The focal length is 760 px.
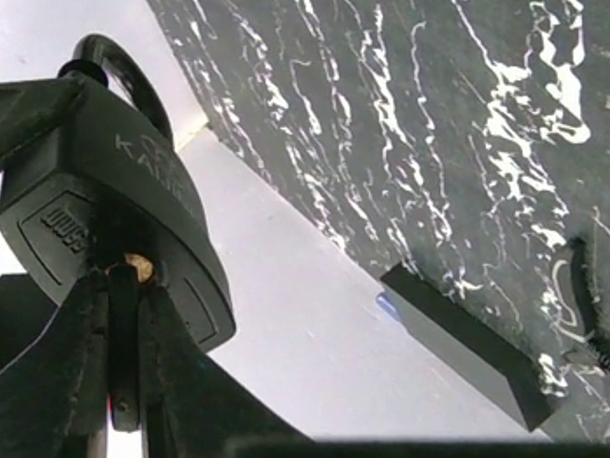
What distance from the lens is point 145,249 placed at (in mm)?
144

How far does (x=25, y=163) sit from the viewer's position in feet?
0.469

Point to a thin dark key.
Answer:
(123, 345)

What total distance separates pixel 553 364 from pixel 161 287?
0.538 m

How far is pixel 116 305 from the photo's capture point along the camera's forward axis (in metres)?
0.133

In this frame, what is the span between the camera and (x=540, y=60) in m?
0.355

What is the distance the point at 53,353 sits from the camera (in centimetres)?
9.7

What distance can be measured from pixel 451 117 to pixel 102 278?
35.3 cm

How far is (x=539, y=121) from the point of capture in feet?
1.287

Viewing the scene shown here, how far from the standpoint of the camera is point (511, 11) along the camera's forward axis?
0.345m

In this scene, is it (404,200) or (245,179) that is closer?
(404,200)

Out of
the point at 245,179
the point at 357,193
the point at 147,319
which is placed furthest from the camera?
the point at 245,179

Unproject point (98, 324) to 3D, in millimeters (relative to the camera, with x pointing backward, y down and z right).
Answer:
(-112, 15, -31)

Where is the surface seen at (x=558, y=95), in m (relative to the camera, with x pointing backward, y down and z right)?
(-0.366, -0.060, 0.109)

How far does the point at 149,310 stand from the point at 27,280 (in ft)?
0.338

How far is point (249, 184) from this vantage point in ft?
3.328

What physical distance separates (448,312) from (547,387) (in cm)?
9.7

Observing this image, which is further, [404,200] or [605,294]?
[404,200]
